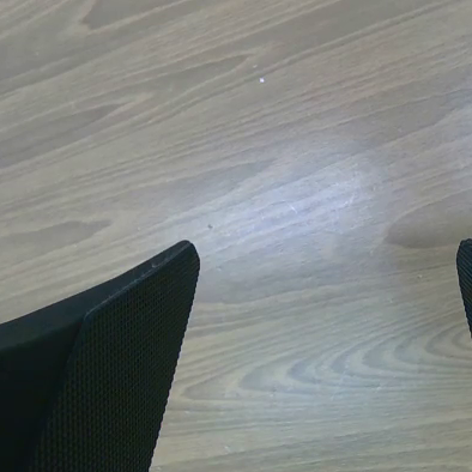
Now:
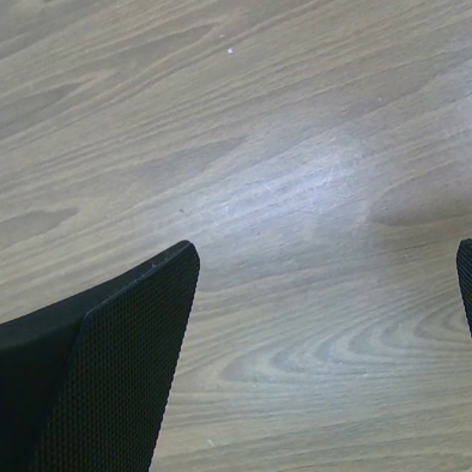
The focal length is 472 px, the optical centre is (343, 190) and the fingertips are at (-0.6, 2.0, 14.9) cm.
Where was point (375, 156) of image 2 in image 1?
[394, 182]
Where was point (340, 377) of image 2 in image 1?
[354, 390]
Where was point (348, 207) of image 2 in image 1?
[367, 229]
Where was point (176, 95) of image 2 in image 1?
[210, 118]
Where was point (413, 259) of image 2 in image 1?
[428, 279]
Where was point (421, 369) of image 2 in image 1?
[431, 384]
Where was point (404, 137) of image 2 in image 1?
[422, 165]
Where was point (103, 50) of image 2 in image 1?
[143, 75]
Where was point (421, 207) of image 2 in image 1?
[435, 231]
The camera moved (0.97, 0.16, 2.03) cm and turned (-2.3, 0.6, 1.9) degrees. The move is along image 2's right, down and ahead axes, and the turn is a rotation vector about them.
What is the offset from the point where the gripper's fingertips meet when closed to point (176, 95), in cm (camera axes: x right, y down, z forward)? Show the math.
In image 1: (210, 118)
Lens distortion: small
Corrected for the turn = (210, 118) rotated by (2.3, -0.6, -1.9) degrees = (201, 103)
Shift in x = 201 - 176 = 25 px
Pixels from centre = 201 - 343 = -142 px
Depth = (focal length × move right - pixels from centre × move ahead) / shift = (472 × 0.97 - (-142) × 2.03) / 25 = (457.84 - (-288.26)) / 25 = 746.1 / 25 = 29.8 cm
Right of the camera = (x - centre x) × depth / focal length = (176 - 343) × 29.8 / 472 = -10.5 cm
Down from the camera = (y - centre y) × depth / focal length = (95 - 190) × 29.8 / 472 = -6.0 cm
Offset = (right, down, depth) - fingertips = (-10.5, -6.0, 29.8) - (-0.6, 2.0, 14.9) = (-9.9, -8.0, 14.9) cm
Between the fingers? no
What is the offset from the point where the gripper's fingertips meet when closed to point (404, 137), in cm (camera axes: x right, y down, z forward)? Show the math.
In image 1: (422, 165)
Lens distortion: small, but there's too little parallax to triangulate reliably
Depth by eye ≈ 25.9 cm
Right of the camera = (x - centre x) × depth / focal length = (404 - 343) × 25.9 / 472 = 3.3 cm
Down from the camera = (y - centre y) × depth / focal length = (137 - 190) × 25.9 / 472 = -2.9 cm
Offset = (right, down, depth) - fingertips = (3.3, -2.9, 25.9) - (-0.6, 2.0, 14.9) = (3.9, -4.9, 11.0) cm
Between the fingers? no
